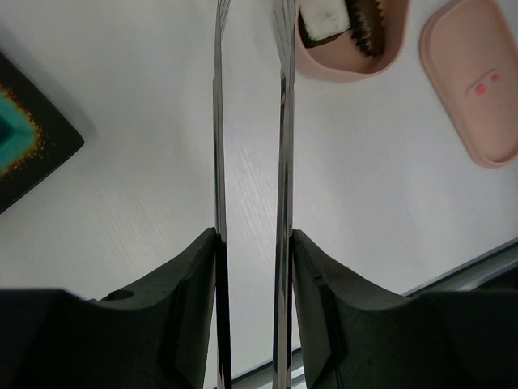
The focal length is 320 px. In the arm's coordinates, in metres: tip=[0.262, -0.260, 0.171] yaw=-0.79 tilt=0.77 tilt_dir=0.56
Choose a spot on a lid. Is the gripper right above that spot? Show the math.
Lid: pixel (468, 48)
Where the gripper would land: (222, 197)
Gap right in the picture ≈ 0.257 m
Gap up in the picture ≈ 0.157 m
Picture right, in the arm's axes = (cos(yaw), sin(yaw)) = (cos(-0.79), sin(-0.79)) = (0.704, -0.710)
Picture up, in the arm's axes = (-sin(yaw), cos(yaw)) = (0.710, 0.704)
Move = gap right * picture right + gap up * picture up = 0.257 * (0.704, -0.710) + 0.157 * (0.710, 0.704) = (0.292, -0.072) m
Goal = tip + move = (0.262, -0.260) + (0.292, -0.072) = (0.554, -0.332) m
Length of the move = sqrt(0.292^2 + (-0.072)^2) = 0.301 m
Lined up (within 0.02 m)? 0.301 >= 0.02, so no
